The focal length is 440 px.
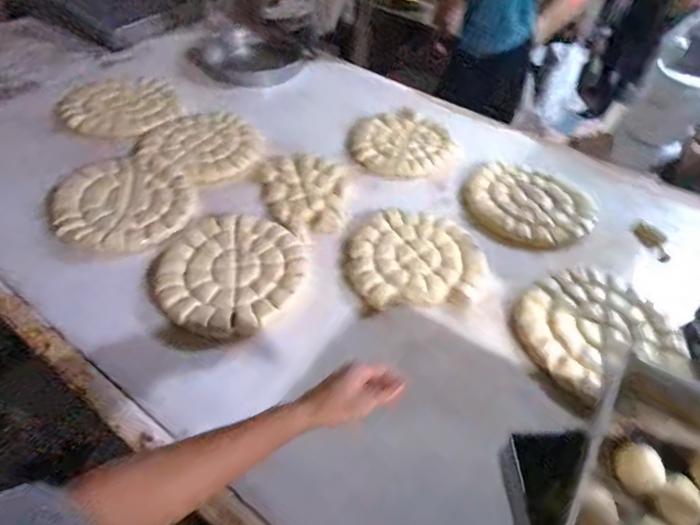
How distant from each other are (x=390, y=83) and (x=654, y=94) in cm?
173.8

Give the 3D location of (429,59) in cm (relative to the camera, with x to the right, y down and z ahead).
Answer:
(33.8, -85.3, 184.5)

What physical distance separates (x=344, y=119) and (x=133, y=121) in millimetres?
605

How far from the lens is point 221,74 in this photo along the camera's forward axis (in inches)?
58.95

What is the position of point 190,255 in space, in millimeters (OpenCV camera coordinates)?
(-295, -13, 845)

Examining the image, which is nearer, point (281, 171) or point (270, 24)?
point (281, 171)

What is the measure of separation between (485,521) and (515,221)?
24.42 inches

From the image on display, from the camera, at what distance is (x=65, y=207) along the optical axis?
90.9 cm

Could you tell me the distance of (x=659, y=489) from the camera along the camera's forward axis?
0.451m

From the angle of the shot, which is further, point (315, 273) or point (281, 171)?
point (281, 171)

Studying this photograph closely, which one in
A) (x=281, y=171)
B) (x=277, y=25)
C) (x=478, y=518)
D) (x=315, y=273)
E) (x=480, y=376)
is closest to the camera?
(x=478, y=518)

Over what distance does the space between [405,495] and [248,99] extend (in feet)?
3.965

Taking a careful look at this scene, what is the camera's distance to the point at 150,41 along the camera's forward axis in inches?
61.60

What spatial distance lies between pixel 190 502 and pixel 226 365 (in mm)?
302

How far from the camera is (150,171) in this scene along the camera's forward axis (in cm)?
98.9

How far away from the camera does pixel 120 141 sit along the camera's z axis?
108.2cm

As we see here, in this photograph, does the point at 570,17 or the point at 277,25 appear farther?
the point at 570,17

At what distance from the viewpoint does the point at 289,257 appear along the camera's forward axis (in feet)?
2.802

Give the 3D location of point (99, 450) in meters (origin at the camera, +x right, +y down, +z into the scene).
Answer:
(-0.358, 0.269, 0.658)

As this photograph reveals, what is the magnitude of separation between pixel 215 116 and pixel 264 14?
60.4cm

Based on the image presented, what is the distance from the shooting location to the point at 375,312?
785 millimetres

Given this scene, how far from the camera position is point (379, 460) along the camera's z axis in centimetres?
63.3

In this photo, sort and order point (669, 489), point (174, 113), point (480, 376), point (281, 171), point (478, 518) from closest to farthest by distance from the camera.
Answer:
point (669, 489), point (478, 518), point (480, 376), point (281, 171), point (174, 113)
